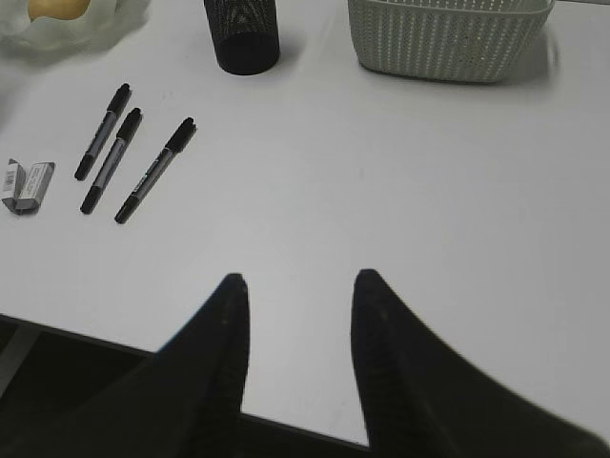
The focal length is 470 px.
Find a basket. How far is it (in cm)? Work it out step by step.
Pixel: (448, 32)
Edge pixels: (353, 41), (533, 41)
Apparent size = 533 − 353 = 180 px
Actual size ≈ 17.2 cm
Depth = focal length × actual size / apparent size = 470 × 17.2 / 180 = 44.9 cm
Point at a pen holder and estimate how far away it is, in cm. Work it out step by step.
Pixel: (240, 39)
Edge pixels: (211, 39), (277, 33)
Apparent size = √((277 − 211)² + (39 − 33)²) = 66 px
Actual size ≈ 7.1 cm
Depth = focal length × actual size / apparent size = 470 × 7.1 / 66 = 50.6 cm
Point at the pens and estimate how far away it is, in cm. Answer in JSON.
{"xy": [111, 158], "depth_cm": 45.0}
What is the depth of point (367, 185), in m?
0.420
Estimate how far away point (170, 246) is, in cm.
39.5
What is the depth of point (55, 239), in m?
0.408
